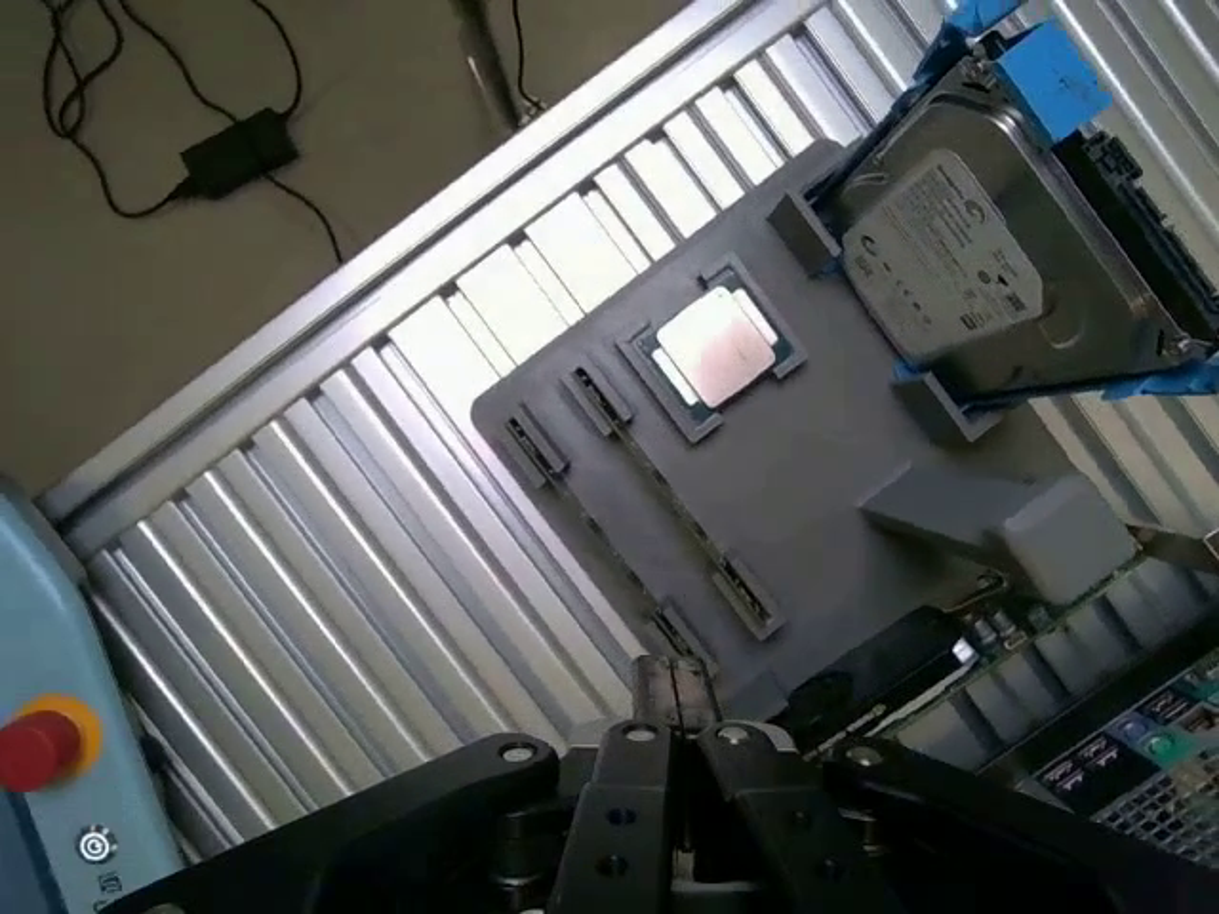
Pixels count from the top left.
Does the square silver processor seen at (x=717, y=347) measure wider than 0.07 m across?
no
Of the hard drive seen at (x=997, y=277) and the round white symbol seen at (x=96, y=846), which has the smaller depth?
hard drive
